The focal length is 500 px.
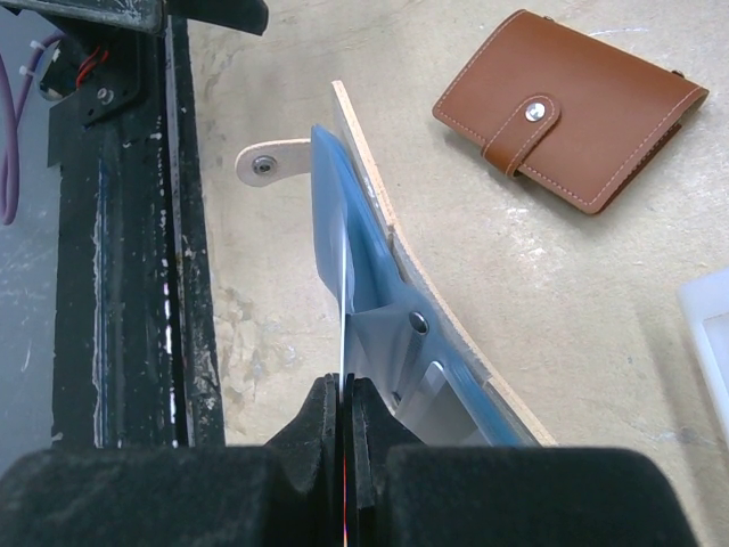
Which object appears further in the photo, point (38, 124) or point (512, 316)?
point (38, 124)

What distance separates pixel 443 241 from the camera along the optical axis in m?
0.27

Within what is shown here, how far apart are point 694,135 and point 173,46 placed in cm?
38.4

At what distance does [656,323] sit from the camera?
22.0cm

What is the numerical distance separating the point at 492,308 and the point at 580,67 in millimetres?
125

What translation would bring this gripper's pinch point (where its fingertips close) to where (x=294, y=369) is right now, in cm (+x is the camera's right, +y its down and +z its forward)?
(-3.6, 2.8, 14.0)

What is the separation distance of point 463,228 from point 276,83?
18.1 cm

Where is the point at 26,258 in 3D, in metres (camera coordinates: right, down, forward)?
(-0.287, -0.013, 0.410)

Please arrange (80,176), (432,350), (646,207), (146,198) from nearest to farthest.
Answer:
(432,350) → (646,207) → (146,198) → (80,176)

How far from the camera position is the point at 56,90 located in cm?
45.1

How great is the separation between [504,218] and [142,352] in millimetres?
251

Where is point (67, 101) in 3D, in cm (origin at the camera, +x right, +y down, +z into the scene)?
(-27.1, -15.7, 44.4)

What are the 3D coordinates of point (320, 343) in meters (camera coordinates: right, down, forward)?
(-0.025, 0.041, 0.286)

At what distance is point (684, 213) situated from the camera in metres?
0.23

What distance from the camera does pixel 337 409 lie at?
10.9 centimetres

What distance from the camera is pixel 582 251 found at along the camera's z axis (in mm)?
241

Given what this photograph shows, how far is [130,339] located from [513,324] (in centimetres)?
25.7

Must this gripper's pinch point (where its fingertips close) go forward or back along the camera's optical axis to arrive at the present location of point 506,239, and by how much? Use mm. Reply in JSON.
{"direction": "forward", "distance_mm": 109}

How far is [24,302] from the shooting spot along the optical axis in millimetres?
396

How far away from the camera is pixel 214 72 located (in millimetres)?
383

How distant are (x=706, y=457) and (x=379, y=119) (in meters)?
0.24

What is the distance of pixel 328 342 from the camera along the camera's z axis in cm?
28.4

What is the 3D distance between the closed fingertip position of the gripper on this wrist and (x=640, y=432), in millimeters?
145

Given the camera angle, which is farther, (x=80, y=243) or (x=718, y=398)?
(x=80, y=243)

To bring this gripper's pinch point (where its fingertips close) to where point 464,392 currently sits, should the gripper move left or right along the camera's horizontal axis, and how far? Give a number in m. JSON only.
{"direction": "right", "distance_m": 0.029}

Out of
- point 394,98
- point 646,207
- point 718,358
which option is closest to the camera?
point 718,358

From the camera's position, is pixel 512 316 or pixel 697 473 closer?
pixel 697 473
